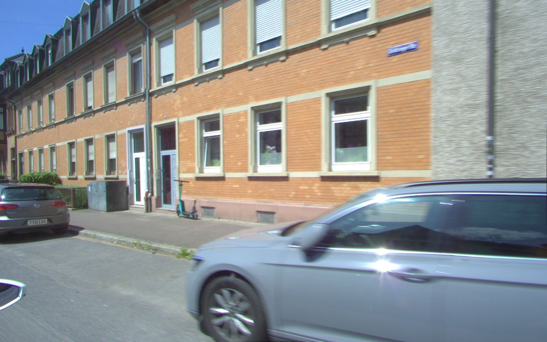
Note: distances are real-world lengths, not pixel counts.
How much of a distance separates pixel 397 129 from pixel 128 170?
11.2m

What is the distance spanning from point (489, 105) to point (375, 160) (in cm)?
223

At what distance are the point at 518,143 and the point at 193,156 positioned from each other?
8.73 meters

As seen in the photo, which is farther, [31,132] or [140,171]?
[31,132]

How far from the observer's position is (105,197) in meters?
11.6

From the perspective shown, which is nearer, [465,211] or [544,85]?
[465,211]

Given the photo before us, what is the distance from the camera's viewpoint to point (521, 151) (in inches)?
195

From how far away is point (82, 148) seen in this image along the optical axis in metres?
15.5

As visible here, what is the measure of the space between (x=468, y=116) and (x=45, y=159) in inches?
936

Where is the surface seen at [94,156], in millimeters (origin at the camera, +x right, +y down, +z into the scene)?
(-9318, -998, 14538)

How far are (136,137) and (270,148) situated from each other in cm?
740

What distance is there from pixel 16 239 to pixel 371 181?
9174 millimetres

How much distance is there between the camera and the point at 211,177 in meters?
9.27

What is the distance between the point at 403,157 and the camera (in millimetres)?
6013

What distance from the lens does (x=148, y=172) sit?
11.3 metres

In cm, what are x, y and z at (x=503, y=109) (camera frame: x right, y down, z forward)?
(418, -116, 508)

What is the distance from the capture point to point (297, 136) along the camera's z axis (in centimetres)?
746

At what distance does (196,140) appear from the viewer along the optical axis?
9716 mm

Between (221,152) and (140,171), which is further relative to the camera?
(140,171)

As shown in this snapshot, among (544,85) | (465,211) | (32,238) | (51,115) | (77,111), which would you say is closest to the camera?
(465,211)

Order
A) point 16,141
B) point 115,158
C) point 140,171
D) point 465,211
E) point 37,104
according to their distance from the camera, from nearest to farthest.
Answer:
point 465,211, point 140,171, point 115,158, point 37,104, point 16,141

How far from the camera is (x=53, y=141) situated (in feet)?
59.5

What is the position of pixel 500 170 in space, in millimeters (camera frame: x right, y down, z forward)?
(4148, -106, 5114)
